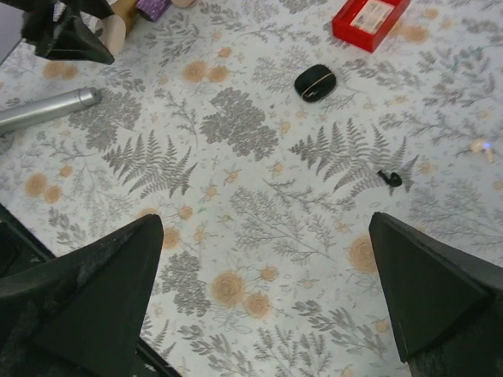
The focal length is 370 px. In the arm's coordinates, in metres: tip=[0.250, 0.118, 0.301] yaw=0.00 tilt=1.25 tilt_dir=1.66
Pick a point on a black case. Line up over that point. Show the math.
Black case: at (316, 83)
Spot straight below the gripper: (333, 281)
Error right in the picture ≈ -0.004 m
Error up in the picture ≈ 0.246 m
Picture right, in the arm's axes = (cos(yaw), sin(yaw)) = (cos(0.00), sin(0.00)) = (1.000, 0.000)
Picture up, in the arm's axes = (-sin(yaw), cos(yaw)) = (0.000, 1.000)
Move = error right × picture right + error up × picture up = -0.004 × (1.000, 0.000) + 0.246 × (0.000, 1.000) = (-0.004, 0.246) m
Target = tip + move = (0.250, 0.118) + (-0.004, 0.246) = (0.246, 0.364) m
Distance to move = √((-0.004)² + 0.246²) = 0.246 m
Lined up before moving (within 0.02 m)? 0.246 ≥ 0.02, so no
